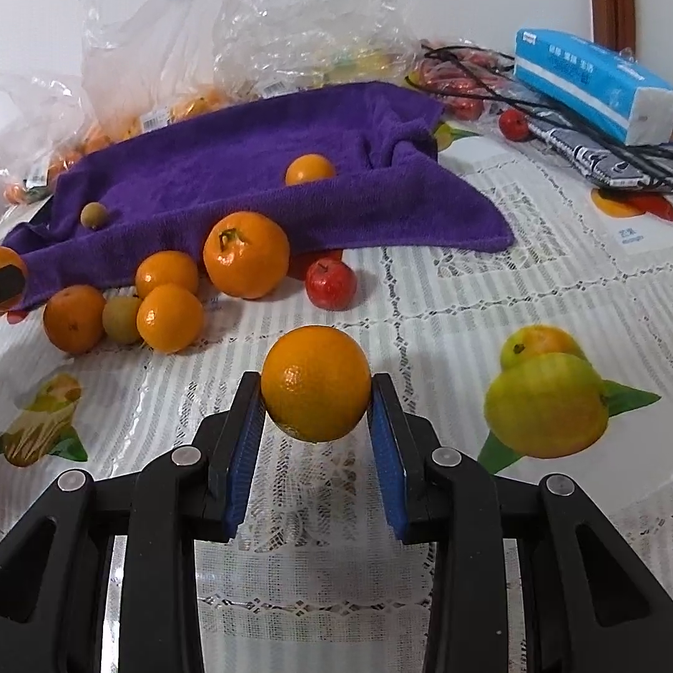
which farther the blue tissue pack at (x=602, y=85) or the towel at (x=165, y=183)	The towel
depth at the small red fruit at (x=331, y=282)	0.175 m
the small red fruit at (x=331, y=282) grip opening	0.024 m
